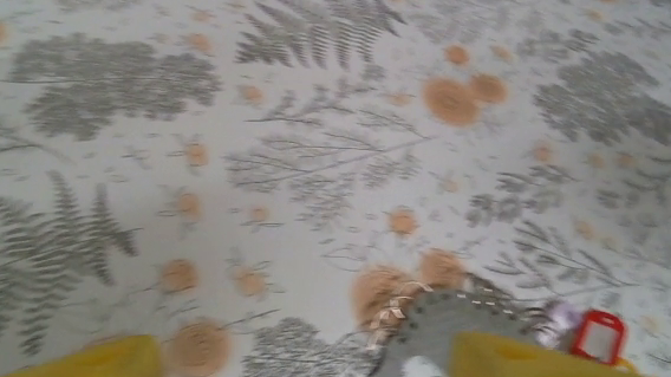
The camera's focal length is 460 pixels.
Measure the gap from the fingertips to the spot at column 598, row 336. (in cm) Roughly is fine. My estimate: 26cm.
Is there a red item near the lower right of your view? Yes, there is.
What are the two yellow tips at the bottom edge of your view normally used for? They are normally used for grasping and holding objects.
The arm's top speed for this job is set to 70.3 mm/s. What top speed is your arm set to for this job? The arm's top speed is set to 70.3 mm/s.
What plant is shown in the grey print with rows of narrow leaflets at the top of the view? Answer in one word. Fern
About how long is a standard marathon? A standard marathon is about 42.2 kilometres long.
